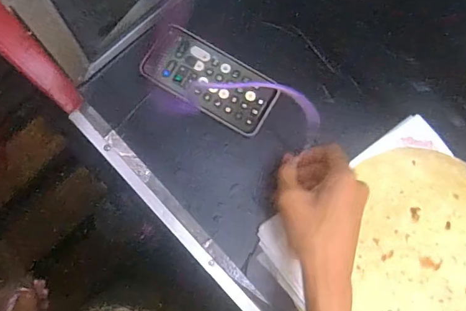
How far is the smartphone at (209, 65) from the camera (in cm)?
52.6
